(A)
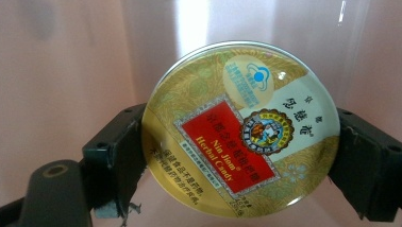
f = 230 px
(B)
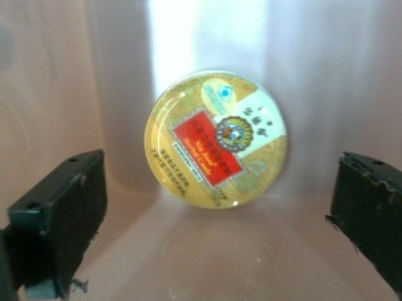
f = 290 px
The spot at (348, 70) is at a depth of 0.147 m.
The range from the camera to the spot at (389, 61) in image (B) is 0.144 m.
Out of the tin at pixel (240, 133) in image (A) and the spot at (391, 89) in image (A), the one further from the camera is the spot at (391, 89) in image (A).
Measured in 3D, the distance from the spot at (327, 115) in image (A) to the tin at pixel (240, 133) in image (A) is 0.029 m.
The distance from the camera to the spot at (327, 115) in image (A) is 0.074 m.
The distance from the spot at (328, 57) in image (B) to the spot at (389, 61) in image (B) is 0.028 m.
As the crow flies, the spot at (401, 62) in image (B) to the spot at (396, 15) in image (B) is 0.022 m.
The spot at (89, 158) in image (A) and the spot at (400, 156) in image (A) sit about 0.088 m from each other.
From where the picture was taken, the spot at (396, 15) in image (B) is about 0.136 m away.
